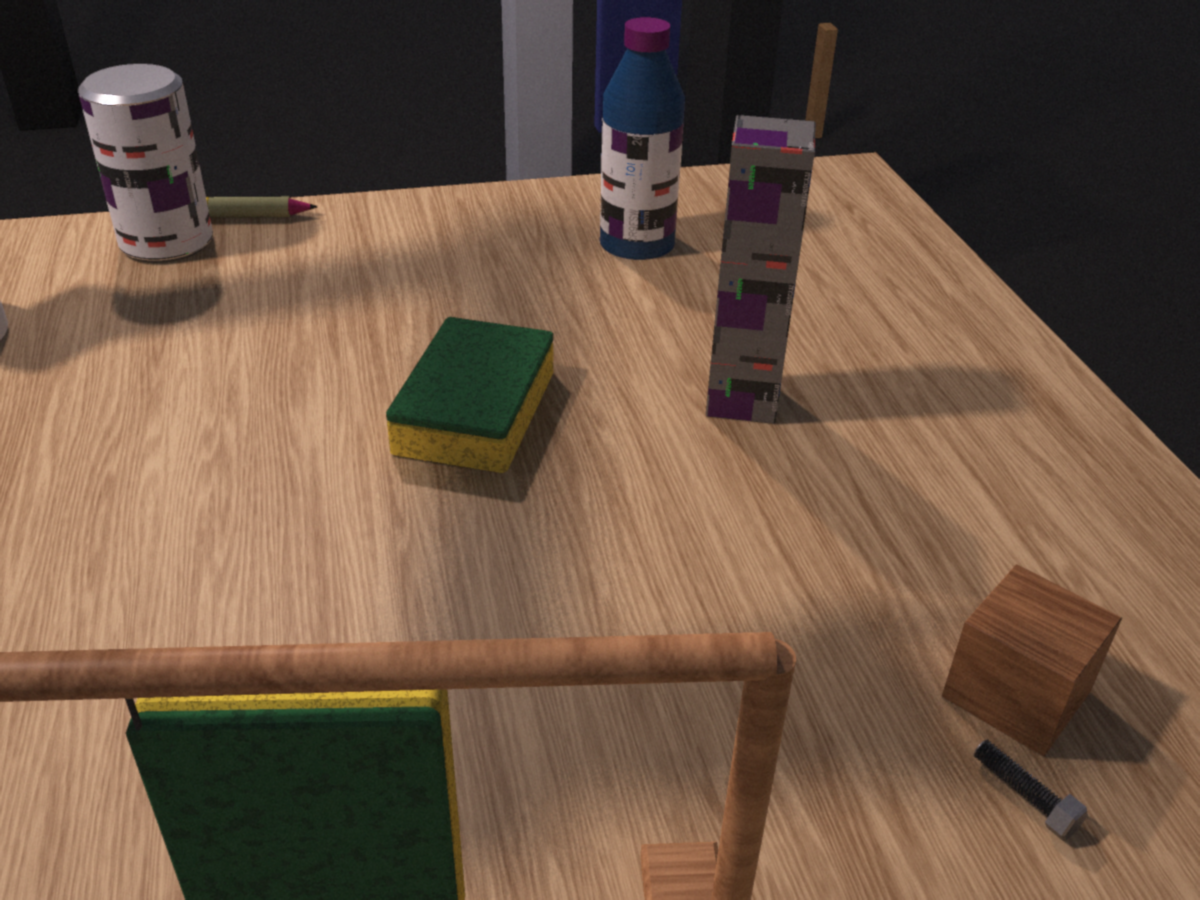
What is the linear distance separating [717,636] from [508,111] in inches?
95.17

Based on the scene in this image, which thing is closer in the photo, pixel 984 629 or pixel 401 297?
pixel 984 629

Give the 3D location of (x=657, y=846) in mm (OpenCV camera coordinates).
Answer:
(22, 155, 453)

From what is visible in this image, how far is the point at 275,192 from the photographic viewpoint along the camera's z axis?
277.3 centimetres

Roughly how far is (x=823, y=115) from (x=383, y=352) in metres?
2.56

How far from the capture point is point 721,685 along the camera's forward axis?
0.53 metres

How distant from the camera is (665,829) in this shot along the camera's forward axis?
0.47 meters

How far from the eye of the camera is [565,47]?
236.0 centimetres

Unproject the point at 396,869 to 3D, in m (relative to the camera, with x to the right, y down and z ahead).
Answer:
(-0.055, 0.114, 0.314)

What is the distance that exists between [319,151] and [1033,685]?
108.91 inches

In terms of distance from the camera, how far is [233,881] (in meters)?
0.32

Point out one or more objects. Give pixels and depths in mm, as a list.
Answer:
- box (759, 265): 630 mm
- can (147, 161): 778 mm

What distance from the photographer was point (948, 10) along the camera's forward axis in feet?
13.08

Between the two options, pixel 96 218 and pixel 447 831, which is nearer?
pixel 447 831

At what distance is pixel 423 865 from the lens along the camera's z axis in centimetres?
31.4

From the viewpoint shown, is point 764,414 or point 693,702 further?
point 764,414

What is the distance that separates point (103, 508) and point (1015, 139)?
9.814ft

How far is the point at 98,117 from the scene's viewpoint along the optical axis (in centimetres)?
76.0
